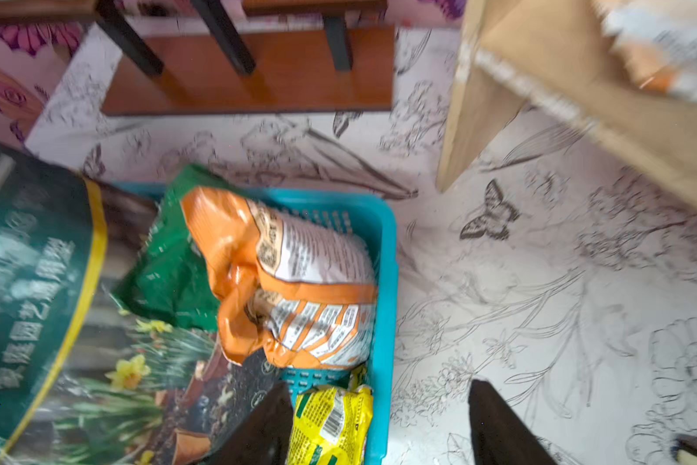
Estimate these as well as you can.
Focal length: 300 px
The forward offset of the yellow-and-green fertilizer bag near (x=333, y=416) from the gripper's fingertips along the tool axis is nine centimetres.
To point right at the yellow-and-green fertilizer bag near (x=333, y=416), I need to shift four centimetres to the left and fourteen centimetres down.
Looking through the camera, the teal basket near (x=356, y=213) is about twenty-nine centimetres away.
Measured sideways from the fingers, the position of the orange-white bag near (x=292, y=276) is six centimetres to the left.
